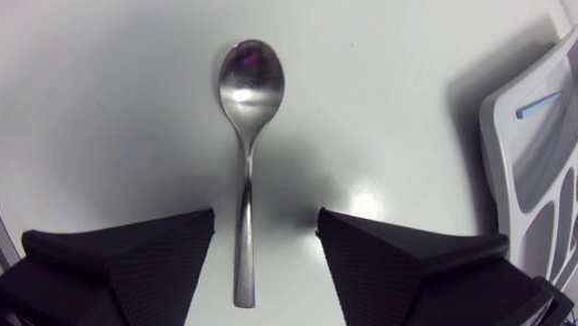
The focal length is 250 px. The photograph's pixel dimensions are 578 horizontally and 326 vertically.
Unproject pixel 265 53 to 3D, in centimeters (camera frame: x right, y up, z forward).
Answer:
(-1.0, 5.1, 10.8)

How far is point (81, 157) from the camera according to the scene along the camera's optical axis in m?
0.101

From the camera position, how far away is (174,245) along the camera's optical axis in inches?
2.93

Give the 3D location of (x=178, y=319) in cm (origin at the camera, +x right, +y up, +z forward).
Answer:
(-4.1, -6.1, 7.5)

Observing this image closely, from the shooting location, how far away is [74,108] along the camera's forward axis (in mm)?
98

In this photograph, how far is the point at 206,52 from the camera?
10.7 cm

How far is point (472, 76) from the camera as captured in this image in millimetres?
129

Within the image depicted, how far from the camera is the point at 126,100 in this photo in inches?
4.06

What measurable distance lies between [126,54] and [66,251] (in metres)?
0.105

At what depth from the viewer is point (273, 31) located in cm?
11.1

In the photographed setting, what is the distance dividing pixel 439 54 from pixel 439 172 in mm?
72

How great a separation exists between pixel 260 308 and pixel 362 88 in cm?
12.7

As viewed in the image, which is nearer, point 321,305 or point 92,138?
point 92,138

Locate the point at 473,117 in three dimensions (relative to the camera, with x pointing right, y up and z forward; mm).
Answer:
(123, 27, 131)

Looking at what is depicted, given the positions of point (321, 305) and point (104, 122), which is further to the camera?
point (321, 305)

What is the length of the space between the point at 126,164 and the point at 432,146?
16.4 centimetres

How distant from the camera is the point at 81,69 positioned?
97mm

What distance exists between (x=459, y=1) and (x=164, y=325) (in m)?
0.252

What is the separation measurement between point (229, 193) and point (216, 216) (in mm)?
13

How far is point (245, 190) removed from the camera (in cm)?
11.3
